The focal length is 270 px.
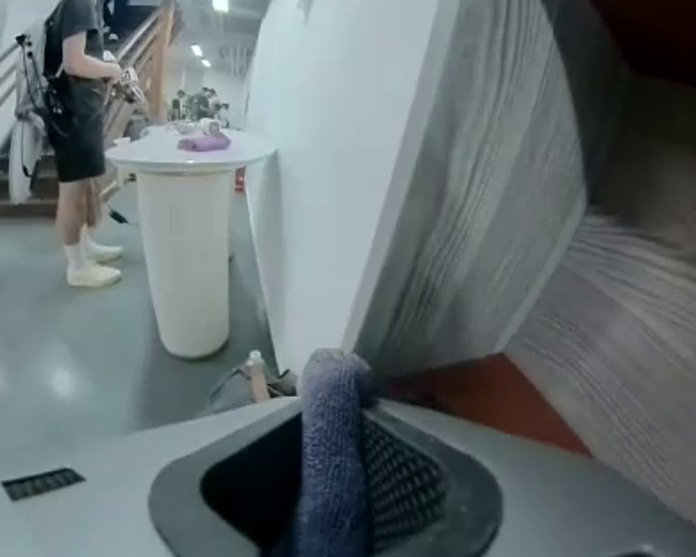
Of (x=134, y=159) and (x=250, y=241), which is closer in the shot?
(x=134, y=159)

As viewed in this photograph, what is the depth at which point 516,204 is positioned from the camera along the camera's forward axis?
0.336ft

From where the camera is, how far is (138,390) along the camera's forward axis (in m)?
0.726

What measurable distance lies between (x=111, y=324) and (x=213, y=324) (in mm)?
491

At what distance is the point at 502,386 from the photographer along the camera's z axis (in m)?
0.155

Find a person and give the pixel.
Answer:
(81, 111)

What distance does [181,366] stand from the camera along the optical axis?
0.855m

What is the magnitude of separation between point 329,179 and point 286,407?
1.539 ft

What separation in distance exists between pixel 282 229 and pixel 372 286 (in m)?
0.812

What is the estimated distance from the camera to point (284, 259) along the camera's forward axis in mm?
850

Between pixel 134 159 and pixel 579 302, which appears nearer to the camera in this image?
pixel 579 302

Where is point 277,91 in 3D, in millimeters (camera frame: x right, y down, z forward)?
(-319, -859, 1055)

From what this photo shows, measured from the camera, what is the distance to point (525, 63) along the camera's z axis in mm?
66

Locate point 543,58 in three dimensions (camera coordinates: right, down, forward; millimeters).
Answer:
(71, -77, 67)

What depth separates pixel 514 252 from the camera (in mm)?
121

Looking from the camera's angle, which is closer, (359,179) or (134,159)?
(359,179)

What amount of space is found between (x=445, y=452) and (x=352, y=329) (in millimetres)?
63

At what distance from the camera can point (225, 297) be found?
0.912m
